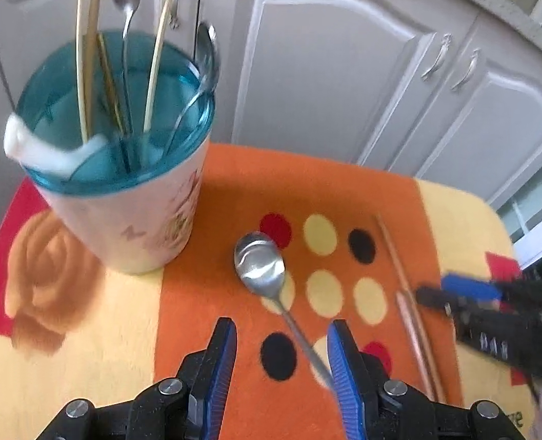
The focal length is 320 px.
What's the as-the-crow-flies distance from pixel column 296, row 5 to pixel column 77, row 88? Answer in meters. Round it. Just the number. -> 0.39
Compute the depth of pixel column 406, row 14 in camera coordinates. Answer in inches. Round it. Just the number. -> 16
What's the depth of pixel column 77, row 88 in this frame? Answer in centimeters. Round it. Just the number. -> 17
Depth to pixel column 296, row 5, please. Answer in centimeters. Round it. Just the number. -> 41
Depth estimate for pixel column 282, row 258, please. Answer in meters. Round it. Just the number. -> 0.25
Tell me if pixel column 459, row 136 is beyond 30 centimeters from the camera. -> Yes.
